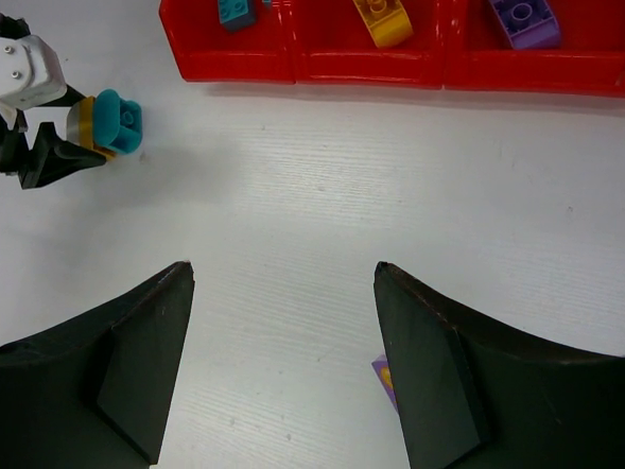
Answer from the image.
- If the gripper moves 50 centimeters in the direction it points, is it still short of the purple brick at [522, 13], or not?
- no
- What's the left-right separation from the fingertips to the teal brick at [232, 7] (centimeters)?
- left: 5.0 centimeters
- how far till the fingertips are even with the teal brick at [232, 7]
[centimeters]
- 33.0 centimeters
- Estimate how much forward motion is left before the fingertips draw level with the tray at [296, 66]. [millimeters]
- 236 millimeters
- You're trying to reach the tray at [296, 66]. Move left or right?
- right
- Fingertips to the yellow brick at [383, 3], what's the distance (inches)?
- 11.1 inches
